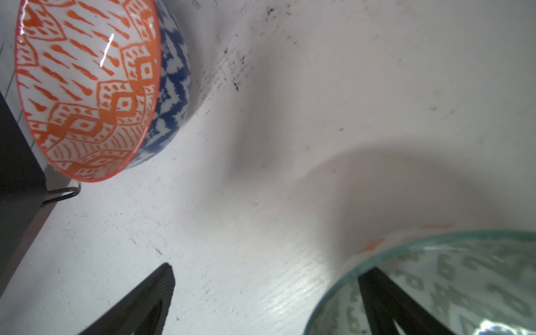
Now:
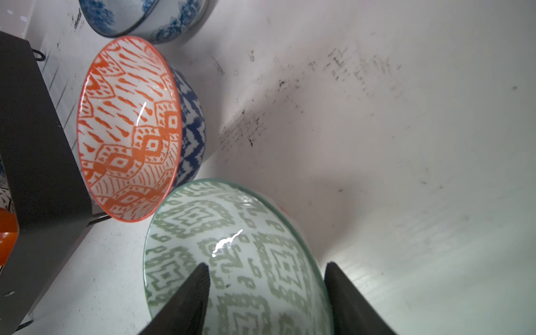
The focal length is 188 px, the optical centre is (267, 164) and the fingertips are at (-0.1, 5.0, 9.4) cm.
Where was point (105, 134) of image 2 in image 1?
[59, 91]
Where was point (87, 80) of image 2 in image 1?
[23, 12]
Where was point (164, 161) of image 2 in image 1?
[141, 120]
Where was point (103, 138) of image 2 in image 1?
[58, 95]
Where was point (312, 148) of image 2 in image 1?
[307, 85]
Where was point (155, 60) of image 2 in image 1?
out of view
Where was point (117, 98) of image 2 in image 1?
[69, 42]
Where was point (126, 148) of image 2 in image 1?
[91, 109]
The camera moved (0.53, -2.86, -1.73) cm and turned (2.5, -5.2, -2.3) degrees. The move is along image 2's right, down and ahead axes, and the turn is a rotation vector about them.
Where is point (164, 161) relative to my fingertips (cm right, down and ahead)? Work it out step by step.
Match in image 1: (141, 120)
Lens distortion: small
Without the rotation = (141, 120) rotated by (-2.5, 5.2, 2.3) degrees = (167, 126)
Parallax in y = 126 − 161 = -35 px
Pixels from centre = 126 − 164 = -38 px
Depth = (focal length × move down − pixels from centre × move ahead) / parallax = (188 × (-2.86) − (-38) × (-1.73)) / (-35) = (-537.68 − 65.74) / (-35) = -603.42 / (-35) = 17.2 cm
Right of the camera = (x − centre x) × depth / focal length = (164 − 267) × 17.2 / 188 = -9.4 cm
Down from the camera = (y − centre y) × depth / focal length = (161 − 164) × 17.2 / 188 = -0.3 cm
Offset = (right, down, depth) − fingertips = (-9.4, -0.3, 17.2) − (-0.1, 5.0, 9.4) = (-9.3, -5.3, 7.8) cm
Between the fingers? no
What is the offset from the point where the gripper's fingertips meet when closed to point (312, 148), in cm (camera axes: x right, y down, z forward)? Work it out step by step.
Match in image 1: (307, 85)
Lens distortion: small
Without the rotation = (307, 85) rotated by (-2.5, 5.2, 2.3) degrees = (327, 95)
Parallax in y = 95 − 148 = -53 px
Pixels from centre = 95 − 164 = -69 px
Depth = (focal length × move down − pixels from centre × move ahead) / parallax = (188 × (-2.86) − (-69) × (-1.73)) / (-53) = (-537.68 − 119.37) / (-53) = -657.05 / (-53) = 12.4 cm
Right of the camera = (x − centre x) × depth / focal length = (312 − 267) × 12.4 / 188 = 3.0 cm
Down from the camera = (y − centre y) × depth / focal length = (148 − 164) × 12.4 / 188 = -1.1 cm
Offset = (right, down, depth) − fingertips = (3.0, -1.1, 12.4) − (-0.1, 5.0, 9.4) = (3.1, -6.1, 3.0) cm
Between the fingers? no
